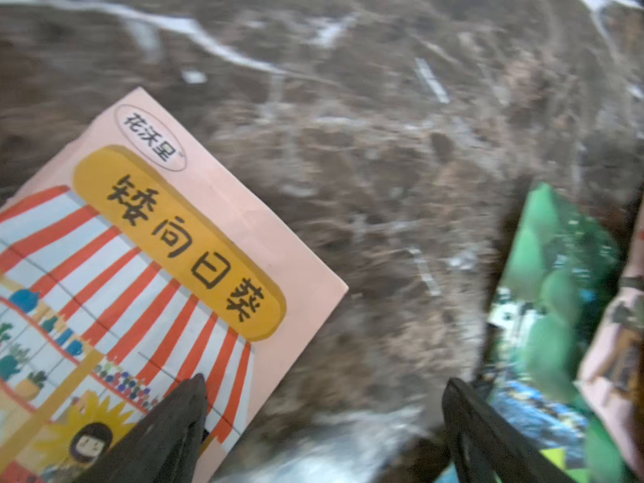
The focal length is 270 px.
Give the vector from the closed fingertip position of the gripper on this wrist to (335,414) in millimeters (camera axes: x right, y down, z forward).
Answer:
(6, 15, 13)

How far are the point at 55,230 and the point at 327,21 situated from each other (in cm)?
13.9

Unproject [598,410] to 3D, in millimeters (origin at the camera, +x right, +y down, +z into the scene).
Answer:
(133, 76, 130)

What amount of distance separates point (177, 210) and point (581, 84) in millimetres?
250

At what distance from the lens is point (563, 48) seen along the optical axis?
0.579 feet

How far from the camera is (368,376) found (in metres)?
0.114

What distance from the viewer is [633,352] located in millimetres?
138

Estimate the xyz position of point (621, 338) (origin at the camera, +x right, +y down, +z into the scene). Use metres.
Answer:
(0.151, 0.046, 0.137)

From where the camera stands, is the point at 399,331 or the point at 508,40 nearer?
the point at 399,331

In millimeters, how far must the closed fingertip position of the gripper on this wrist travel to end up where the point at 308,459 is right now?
28

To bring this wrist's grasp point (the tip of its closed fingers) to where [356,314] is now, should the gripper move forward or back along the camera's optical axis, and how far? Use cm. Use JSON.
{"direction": "forward", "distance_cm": 2.1}

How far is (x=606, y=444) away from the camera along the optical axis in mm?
136

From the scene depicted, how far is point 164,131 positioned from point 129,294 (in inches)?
2.32

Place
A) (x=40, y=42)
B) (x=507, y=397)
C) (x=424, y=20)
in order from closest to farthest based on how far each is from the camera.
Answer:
1. (x=40, y=42)
2. (x=507, y=397)
3. (x=424, y=20)

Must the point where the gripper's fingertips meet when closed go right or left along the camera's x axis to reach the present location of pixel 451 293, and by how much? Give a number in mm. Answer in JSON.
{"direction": "right", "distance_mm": 63}

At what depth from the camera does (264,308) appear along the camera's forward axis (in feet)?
0.348

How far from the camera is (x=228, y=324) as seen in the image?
0.101 m

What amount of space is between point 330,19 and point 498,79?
0.102 metres

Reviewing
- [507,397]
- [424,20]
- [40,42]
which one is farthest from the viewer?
[424,20]

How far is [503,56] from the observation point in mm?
160

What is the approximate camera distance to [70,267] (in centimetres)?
8.9

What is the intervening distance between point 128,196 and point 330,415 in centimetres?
11.0

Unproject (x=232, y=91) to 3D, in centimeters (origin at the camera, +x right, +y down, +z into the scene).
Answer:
(-3.8, -5.9, 11.4)

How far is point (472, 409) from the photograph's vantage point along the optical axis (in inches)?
3.05

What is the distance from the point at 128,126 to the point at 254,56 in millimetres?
59

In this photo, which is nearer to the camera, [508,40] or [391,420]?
[391,420]
